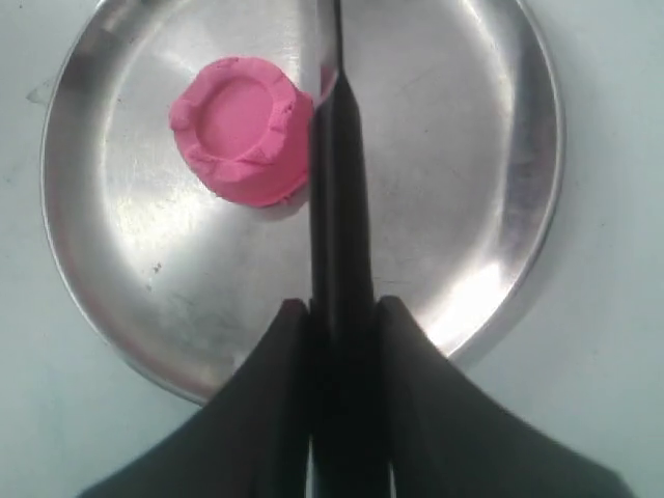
[request] Guess how far the spot at pixel 39,468 is from the lens. Measure in centimetres. Leave out the unit.
[reply] 25
[request] Depth-wise, which is further back, the spot at pixel 368,406 or the spot at pixel 60,156?
[reply] spot at pixel 60,156
[request] How do the spot at pixel 532,123 and the spot at pixel 89,153 compare, which is closer to the camera?
[reply] spot at pixel 532,123
